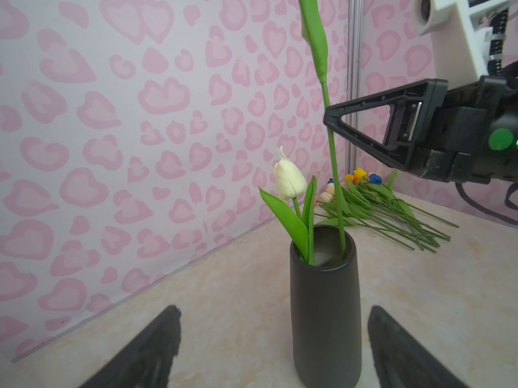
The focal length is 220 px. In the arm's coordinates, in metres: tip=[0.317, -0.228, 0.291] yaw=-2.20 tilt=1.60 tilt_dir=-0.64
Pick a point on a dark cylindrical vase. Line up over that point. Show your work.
Dark cylindrical vase: at (326, 316)
Going straight down, the gripper lands: below the picture
Error right in the picture ≈ 0.044 m
Error up in the picture ≈ 0.091 m
Picture right, in the arm's axes = (cos(yaw), sin(yaw)) = (cos(-2.20), sin(-2.20)) = (-0.589, -0.808)
Picture up, in the arm's axes = (-sin(yaw), cos(yaw)) = (0.808, -0.589)
Move = error right × picture right + error up × picture up = 0.044 × (-0.589, -0.808) + 0.091 × (0.808, -0.589) = (0.048, -0.089) m
Goal = tip + move = (0.317, -0.228) + (0.048, -0.089) = (0.365, -0.317) m
Distance to move = √(0.048² + (-0.089)²) = 0.101 m
Lined up already (within 0.02 m)? 0.101 ≥ 0.02, so no
